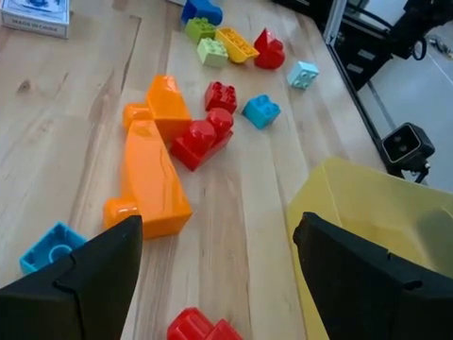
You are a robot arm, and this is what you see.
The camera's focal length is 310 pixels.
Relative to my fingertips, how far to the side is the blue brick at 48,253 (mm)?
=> 97 millimetres to the left
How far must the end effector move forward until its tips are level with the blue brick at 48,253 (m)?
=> 0.059 metres
